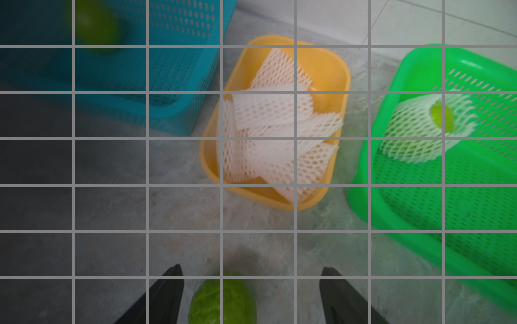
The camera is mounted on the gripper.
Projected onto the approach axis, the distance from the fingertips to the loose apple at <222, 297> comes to five centimetres.
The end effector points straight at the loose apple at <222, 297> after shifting three centimetres left and ten centimetres down.
